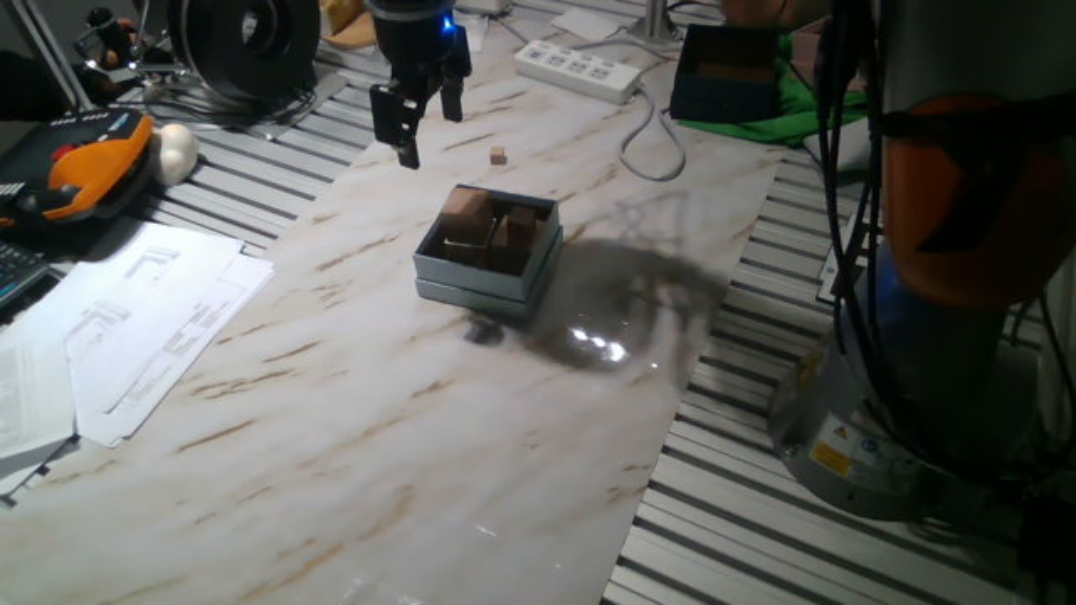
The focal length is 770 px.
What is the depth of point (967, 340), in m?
0.66
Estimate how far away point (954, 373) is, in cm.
65.8
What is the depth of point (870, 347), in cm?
68.0
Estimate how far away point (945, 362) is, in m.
0.66
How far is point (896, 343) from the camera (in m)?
0.67
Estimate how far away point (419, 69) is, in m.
0.76
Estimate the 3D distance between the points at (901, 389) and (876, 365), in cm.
2.8
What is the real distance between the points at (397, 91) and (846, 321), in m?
0.47
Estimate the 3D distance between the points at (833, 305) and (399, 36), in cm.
47.3
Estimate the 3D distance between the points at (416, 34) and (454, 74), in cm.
9.9
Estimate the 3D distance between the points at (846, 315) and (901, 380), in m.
0.07
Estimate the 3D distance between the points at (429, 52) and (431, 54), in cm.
0.3
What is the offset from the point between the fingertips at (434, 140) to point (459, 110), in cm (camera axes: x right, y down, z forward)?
2.6, -3.6, 1.1
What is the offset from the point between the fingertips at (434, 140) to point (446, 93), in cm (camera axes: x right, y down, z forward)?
1.3, -5.2, 0.3
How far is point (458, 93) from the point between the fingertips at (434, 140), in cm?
5.7
